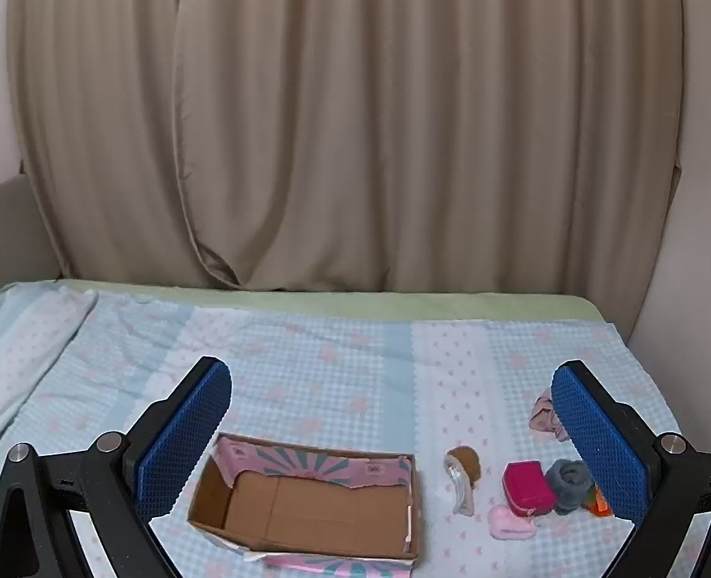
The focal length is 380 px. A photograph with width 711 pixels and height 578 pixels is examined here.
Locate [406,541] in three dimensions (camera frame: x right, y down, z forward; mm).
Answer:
(61, 351, 440)

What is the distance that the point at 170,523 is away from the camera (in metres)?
0.52

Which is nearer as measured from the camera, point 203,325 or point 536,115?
point 536,115

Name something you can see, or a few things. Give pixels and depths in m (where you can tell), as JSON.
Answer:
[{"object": "open cardboard box", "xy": [307, 506], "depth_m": 0.554}, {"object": "checked bedspread", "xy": [331, 364], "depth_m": 0.888}, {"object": "magenta pouch", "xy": [527, 485], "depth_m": 0.509}, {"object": "pink cloth", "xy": [545, 413]}, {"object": "grey rolled sock", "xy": [568, 485], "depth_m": 0.476}]

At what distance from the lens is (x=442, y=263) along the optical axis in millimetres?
1024

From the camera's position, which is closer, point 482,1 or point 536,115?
point 482,1

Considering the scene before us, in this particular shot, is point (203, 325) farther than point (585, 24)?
Yes

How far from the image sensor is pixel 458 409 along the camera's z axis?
2.429 feet

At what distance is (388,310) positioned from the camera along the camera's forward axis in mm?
1061

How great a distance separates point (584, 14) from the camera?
58.5 cm

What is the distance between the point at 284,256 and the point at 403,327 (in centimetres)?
37.2

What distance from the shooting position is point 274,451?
551 mm

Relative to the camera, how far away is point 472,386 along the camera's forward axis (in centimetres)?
79.1

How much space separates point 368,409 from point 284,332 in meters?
0.35

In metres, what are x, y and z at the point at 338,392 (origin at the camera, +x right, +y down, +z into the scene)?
(-0.040, 0.224, 0.810)

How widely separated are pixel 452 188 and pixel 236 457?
2.526 ft

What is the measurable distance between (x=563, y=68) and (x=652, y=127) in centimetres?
26.7

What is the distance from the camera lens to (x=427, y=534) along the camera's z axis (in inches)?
20.19
